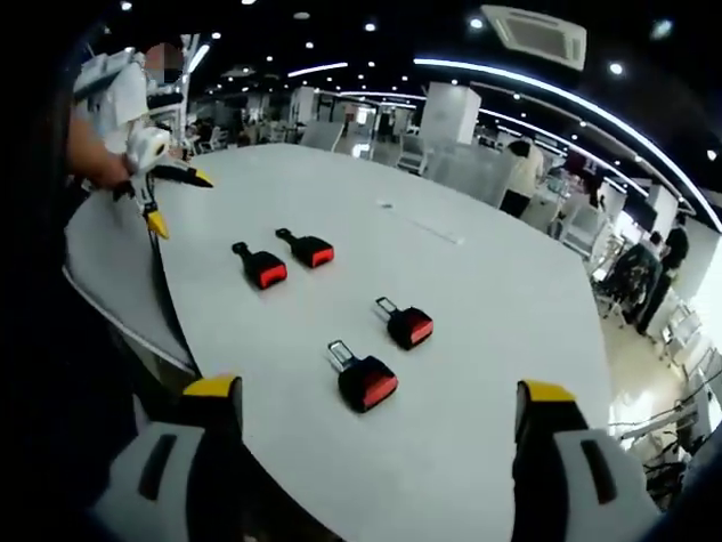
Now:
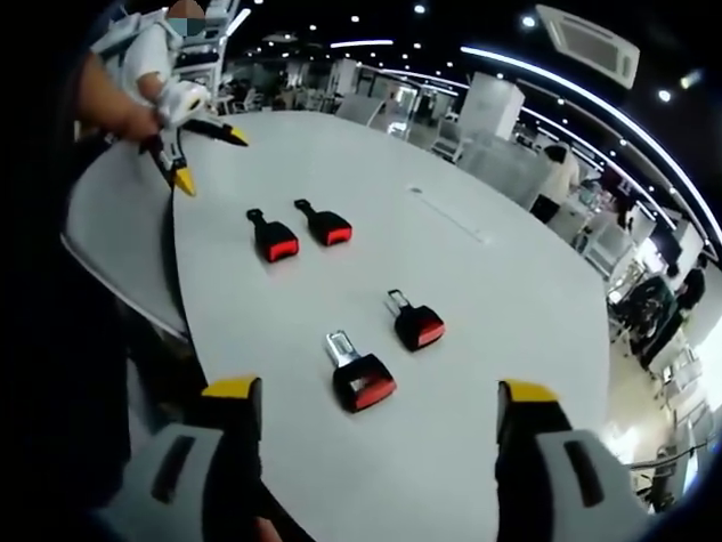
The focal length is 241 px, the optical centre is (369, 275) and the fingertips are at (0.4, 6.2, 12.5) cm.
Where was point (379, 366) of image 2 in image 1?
[380, 366]
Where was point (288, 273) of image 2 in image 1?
[279, 297]
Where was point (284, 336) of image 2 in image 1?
[285, 352]
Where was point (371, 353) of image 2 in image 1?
[370, 355]
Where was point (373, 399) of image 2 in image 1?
[379, 397]
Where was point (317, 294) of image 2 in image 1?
[310, 312]
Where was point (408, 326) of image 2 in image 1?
[400, 328]
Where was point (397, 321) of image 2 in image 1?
[388, 324]
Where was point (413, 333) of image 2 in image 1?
[405, 333]
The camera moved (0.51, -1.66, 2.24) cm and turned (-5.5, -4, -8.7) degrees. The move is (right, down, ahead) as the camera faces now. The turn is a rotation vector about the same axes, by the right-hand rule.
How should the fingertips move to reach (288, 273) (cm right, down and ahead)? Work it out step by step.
In image 1: (279, 297)
Lens distortion: too large to triangulate
Depth ~ 31.6 cm
Right of the camera ~ -11.1 cm
Down from the camera ~ -0.3 cm
Offset = (right, down, depth) - fingertips = (-11.1, -0.3, 31.6) - (0.4, 6.2, 12.5) = (-11.5, -6.5, 19.1) cm
Would the fingertips close on that exact spot? no
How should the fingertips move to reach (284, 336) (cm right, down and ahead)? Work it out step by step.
In image 1: (285, 352)
Lens distortion: too large to triangulate
Depth ~ 24.9 cm
Right of the camera ~ -9.3 cm
Down from the camera ~ 6.7 cm
Offset = (right, down, depth) - fingertips = (-9.3, 6.7, 24.9) - (0.4, 6.2, 12.5) = (-9.7, 0.5, 12.4) cm
Would the fingertips close on that exact spot? no
